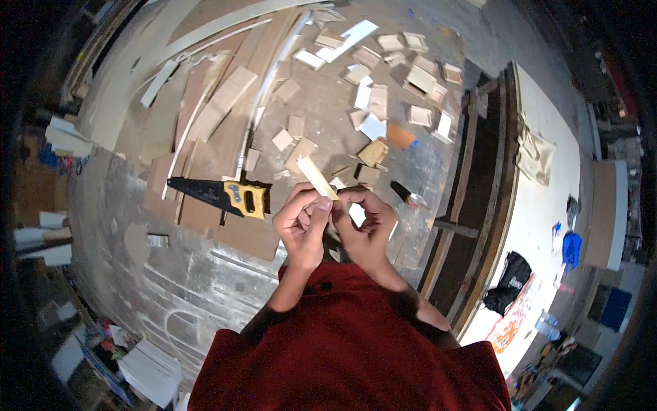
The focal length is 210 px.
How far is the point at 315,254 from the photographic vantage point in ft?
0.88

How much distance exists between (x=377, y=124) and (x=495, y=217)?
2.624ft

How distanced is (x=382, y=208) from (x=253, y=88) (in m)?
0.57

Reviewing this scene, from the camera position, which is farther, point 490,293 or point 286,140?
point 490,293

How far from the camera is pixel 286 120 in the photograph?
25.50 inches

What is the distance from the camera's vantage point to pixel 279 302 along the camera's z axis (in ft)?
1.03

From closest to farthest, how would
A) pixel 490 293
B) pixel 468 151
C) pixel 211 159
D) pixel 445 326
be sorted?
pixel 445 326 < pixel 211 159 < pixel 490 293 < pixel 468 151

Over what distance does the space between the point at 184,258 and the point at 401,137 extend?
1.54 metres

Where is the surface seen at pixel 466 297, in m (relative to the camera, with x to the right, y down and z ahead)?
(0.691, 0.479, 0.860)

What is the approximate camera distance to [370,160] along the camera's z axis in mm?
669

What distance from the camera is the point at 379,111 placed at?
2.118ft

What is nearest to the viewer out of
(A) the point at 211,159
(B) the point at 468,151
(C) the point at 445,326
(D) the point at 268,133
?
(C) the point at 445,326

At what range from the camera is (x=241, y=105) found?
1.841 feet

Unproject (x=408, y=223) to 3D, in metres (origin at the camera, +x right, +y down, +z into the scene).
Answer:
(0.257, 0.064, 0.689)

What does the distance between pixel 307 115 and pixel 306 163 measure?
1.677 feet

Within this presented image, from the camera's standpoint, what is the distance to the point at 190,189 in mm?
591

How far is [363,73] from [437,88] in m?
0.29

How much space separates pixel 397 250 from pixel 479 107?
4.576 feet

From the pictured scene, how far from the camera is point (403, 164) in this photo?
0.68 metres

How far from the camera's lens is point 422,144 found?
68.4 centimetres

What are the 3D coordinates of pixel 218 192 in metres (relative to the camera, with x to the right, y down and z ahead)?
(-0.355, -0.039, 0.592)

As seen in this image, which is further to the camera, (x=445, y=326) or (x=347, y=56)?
(x=347, y=56)
